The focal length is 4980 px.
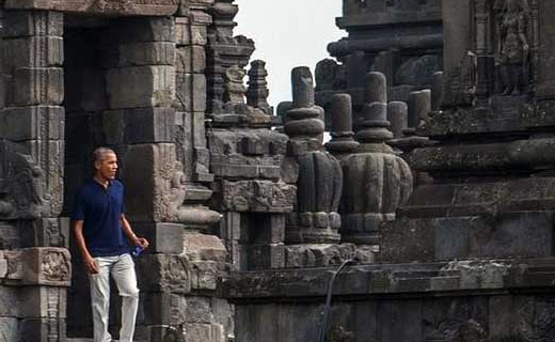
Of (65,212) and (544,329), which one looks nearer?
(544,329)

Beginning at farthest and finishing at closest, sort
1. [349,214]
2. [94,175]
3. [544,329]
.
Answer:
1. [349,214]
2. [94,175]
3. [544,329]

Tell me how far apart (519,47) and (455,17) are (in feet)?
3.17

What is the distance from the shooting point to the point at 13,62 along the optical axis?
48.5 m

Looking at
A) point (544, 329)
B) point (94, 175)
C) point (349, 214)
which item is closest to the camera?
point (544, 329)

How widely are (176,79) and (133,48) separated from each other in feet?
3.58

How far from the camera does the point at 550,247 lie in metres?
33.1

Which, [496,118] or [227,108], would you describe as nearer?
[496,118]

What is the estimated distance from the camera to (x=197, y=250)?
1994 inches

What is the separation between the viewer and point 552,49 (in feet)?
112

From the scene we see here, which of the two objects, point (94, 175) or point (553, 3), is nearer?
point (553, 3)

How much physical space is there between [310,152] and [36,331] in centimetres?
689

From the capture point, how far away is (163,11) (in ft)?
163

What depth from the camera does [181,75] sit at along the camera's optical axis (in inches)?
2010

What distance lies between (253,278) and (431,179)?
1.84 m

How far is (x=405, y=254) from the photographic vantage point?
112 feet

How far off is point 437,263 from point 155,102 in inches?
660

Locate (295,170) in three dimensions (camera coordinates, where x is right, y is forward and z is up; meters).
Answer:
(0.19, 53.72, 0.01)

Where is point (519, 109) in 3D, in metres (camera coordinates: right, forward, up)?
(1.65, 34.07, 0.42)

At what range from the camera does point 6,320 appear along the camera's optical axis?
158 ft

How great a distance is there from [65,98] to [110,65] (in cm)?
83

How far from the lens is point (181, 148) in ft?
168

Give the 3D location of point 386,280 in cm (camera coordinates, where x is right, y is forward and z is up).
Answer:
(73, 3316, -73)
